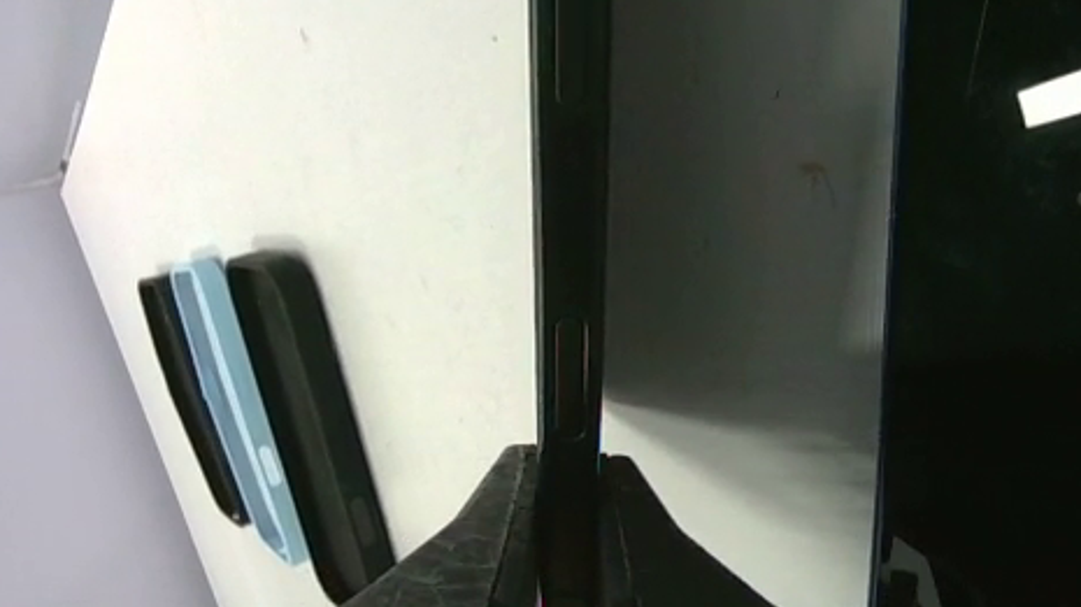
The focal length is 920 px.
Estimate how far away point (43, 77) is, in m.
0.56
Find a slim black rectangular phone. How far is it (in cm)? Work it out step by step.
Position in the image: (156, 291)
Opposite edges: (149, 277), (230, 519)
Span in the image = √((230 - 149)² + (519 - 277)²) = 255 px
True span ≈ 14.7 cm
Distance from the camera = focal length · true span / span in the image = 920 · 14.7 / 255 = 53.0 cm
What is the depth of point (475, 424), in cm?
23.5
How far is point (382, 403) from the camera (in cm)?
28.8
